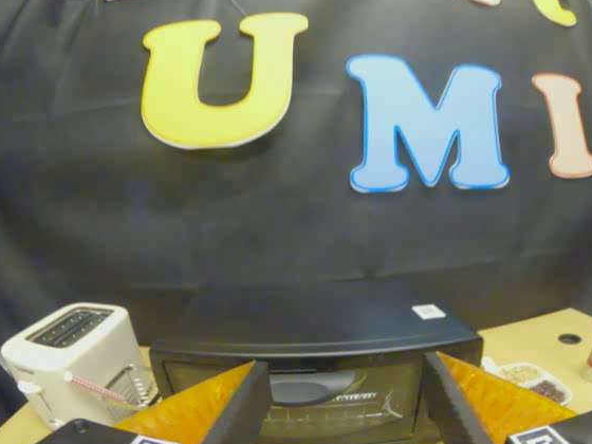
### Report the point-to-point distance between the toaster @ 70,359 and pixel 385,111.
0.714m

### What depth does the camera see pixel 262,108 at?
0.630m

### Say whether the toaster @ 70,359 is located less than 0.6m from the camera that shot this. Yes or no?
yes

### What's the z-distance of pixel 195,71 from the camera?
0.625m

